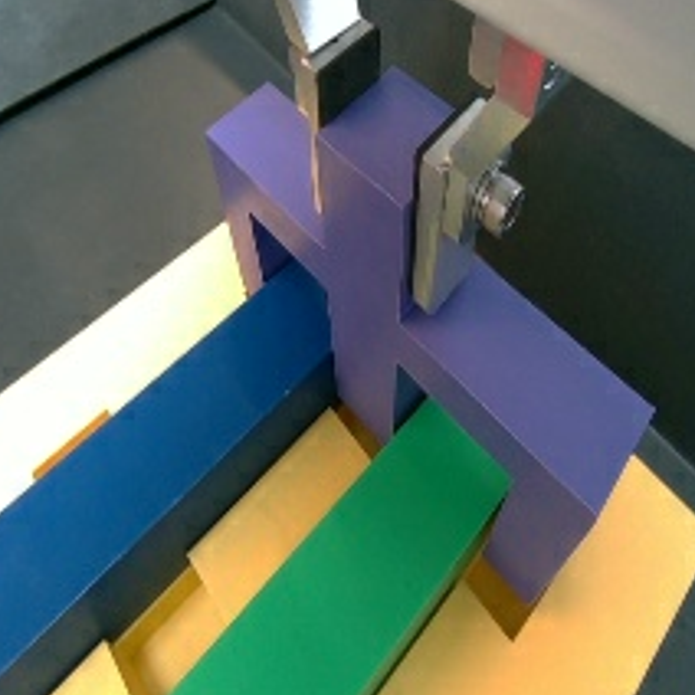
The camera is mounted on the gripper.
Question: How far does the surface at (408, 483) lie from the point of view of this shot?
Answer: It's about 17.0 centimeters away.

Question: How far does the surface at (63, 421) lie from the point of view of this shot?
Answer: It's about 21.4 centimeters away.

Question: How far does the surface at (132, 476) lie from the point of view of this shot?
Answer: It's about 17.4 centimeters away.

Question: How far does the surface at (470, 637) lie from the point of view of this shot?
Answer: It's about 17.6 centimeters away.

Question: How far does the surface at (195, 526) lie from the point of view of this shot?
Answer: It's about 18.6 centimeters away.

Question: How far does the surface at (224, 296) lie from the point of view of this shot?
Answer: It's about 24.1 centimeters away.

